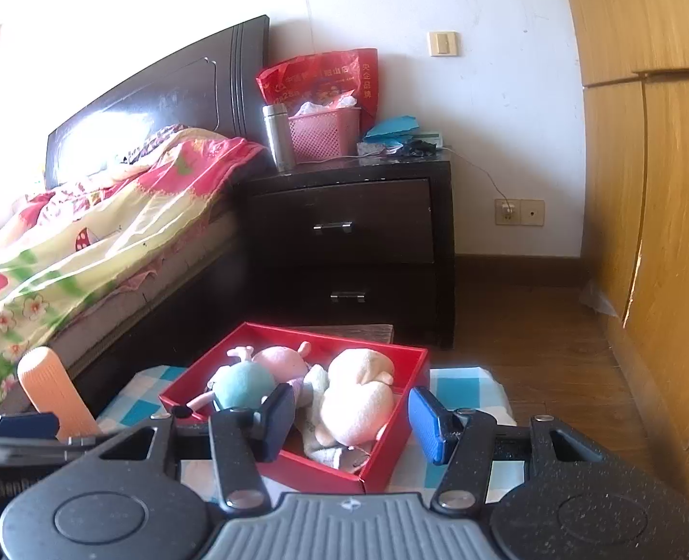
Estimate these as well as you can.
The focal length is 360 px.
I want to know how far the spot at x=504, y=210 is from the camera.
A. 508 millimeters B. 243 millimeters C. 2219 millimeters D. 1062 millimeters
D.
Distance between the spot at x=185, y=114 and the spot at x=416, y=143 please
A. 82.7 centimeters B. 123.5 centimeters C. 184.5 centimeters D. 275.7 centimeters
A.
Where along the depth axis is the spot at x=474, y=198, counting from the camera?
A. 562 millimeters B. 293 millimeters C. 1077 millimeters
C.
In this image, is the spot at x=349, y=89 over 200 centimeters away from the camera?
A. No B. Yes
A.
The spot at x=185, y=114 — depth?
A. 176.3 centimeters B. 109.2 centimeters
B.
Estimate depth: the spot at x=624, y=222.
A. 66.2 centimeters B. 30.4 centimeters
A.
